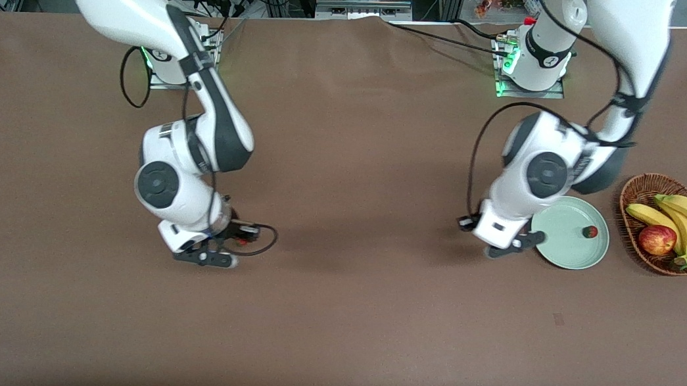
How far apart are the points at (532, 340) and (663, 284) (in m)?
0.369
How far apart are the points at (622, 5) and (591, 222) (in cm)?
64.0
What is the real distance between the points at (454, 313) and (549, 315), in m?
0.231
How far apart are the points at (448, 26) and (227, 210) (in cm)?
96.3
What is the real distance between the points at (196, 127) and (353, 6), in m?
1.780
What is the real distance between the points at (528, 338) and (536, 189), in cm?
51.6
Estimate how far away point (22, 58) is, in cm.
129.0
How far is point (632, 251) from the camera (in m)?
1.091
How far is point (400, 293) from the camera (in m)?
1.062
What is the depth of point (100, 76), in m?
1.270
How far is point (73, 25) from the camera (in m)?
1.326
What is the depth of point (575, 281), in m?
1.071
